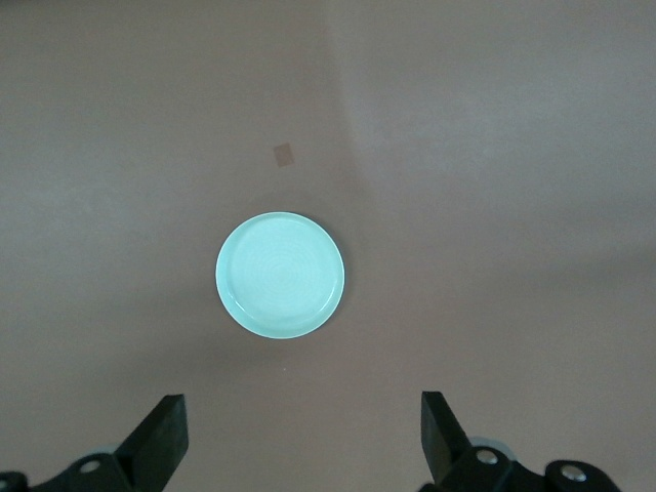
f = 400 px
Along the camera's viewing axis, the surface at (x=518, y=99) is 22 in out.
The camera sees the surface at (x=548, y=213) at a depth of 22 in.
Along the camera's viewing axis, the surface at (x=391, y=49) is 22 in out.
